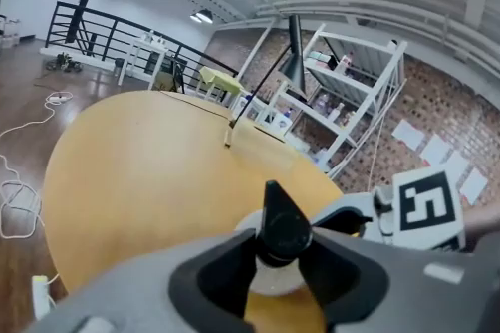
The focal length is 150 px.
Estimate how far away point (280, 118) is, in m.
0.719
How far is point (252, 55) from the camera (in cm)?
306.3
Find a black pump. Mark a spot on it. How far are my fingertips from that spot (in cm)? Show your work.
Where the fingertips would meet: pixel (281, 223), depth ≈ 11.0 cm
Black pump: pixel (284, 228), depth ≈ 9.0 cm
Ahead = object depth - fingertip depth = 9.0 - 11.0 = -2.0 cm
Right of the fingertips ≈ 0.1 cm
Down from the fingertips ≈ -0.6 cm
Total distance = √(ahead² + right² + down²) = √((-2.0)² + 0.1² + (-0.6)²) = 2.1 cm
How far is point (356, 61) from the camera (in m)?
1.465
